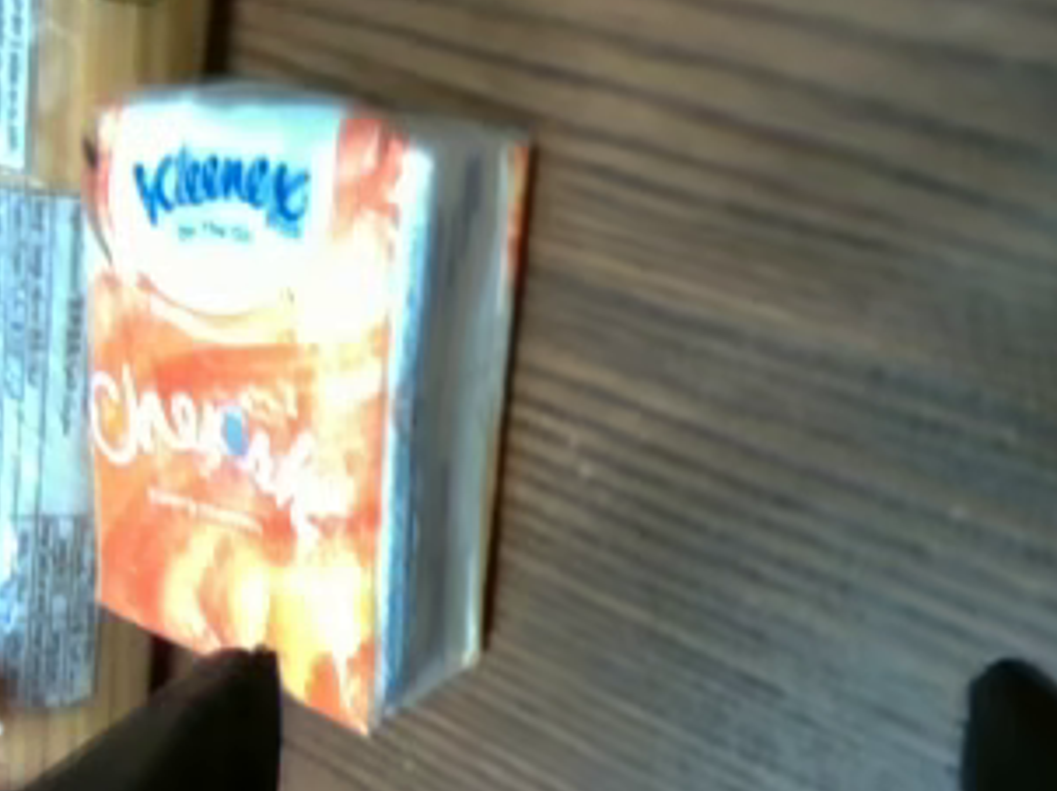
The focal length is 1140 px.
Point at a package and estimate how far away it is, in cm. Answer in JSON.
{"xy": [302, 278], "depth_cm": 13.1}
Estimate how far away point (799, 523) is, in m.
0.134
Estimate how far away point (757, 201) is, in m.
0.131
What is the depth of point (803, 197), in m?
0.128
